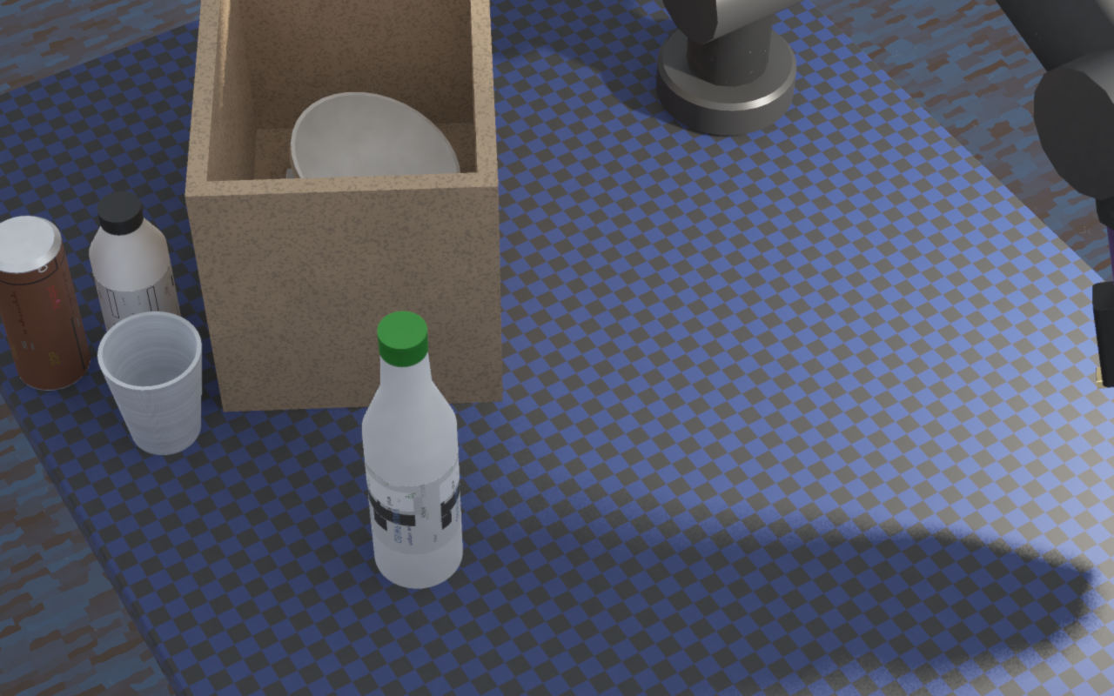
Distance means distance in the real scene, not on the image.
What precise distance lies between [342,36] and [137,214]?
265mm

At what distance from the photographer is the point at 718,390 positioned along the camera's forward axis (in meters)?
1.55

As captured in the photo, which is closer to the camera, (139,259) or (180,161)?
(139,259)

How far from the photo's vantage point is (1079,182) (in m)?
1.31

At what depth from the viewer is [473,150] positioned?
5.595 feet

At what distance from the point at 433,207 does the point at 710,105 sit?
383mm

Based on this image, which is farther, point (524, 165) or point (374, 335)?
point (524, 165)

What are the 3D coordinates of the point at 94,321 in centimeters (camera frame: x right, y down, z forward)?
(-34.3, -2.0, 159.1)

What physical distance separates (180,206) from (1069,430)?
0.69m

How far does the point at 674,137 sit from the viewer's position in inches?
67.75

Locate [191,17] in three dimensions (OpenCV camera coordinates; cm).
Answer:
(-51.9, -46.8, 304.1)

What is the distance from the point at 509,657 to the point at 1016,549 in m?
0.35

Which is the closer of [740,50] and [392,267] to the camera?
[392,267]

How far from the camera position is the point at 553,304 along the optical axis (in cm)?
160.4

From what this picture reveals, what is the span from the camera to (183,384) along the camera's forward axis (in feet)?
4.76

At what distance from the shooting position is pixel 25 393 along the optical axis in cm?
154.6

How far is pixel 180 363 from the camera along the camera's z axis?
1.51 meters

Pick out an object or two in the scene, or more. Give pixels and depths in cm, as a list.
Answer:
- cup (150, 363): 151.1 cm
- bottle (130, 262): 148.3 cm
